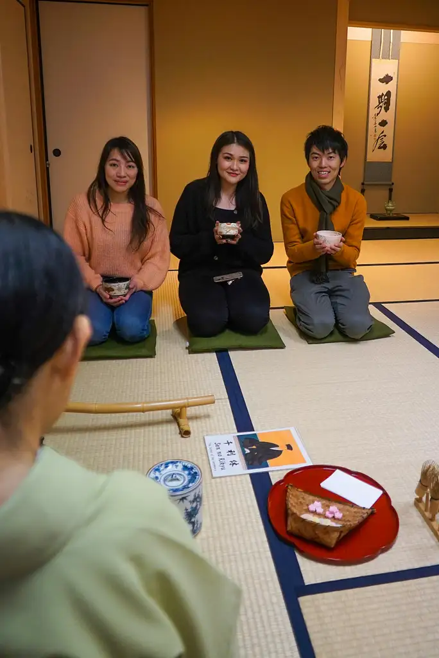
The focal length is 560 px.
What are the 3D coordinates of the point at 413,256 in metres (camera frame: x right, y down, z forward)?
(1.58, -0.59, 4.55)

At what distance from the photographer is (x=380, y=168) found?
260 inches

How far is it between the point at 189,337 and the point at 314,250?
0.77 meters

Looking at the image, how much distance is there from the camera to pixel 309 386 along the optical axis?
2.31 m

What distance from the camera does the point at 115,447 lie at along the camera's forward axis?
6.15 ft

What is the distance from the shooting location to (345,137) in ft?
21.1

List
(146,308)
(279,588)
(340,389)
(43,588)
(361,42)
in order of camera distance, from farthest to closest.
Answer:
(361,42) → (146,308) → (340,389) → (279,588) → (43,588)

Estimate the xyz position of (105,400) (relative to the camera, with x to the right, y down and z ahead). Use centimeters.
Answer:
(-45, 28, 220)

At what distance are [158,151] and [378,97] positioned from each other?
293 cm

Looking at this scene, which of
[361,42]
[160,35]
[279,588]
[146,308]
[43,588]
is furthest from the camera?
[361,42]

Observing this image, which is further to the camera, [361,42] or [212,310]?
[361,42]

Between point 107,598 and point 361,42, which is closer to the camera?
point 107,598

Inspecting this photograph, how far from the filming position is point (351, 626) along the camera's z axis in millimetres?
1234

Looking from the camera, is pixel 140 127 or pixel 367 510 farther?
pixel 140 127

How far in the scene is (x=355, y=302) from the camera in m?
2.90

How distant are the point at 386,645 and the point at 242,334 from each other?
176 cm

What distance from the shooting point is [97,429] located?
6.52 feet

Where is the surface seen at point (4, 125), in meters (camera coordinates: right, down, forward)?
(-1.37, -1.29, 3.55)

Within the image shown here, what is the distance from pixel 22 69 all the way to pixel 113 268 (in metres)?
2.26

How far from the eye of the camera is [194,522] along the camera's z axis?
4.78 ft

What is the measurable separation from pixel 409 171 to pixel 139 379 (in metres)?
5.49

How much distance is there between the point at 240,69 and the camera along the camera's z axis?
485cm

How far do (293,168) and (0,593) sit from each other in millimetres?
5111
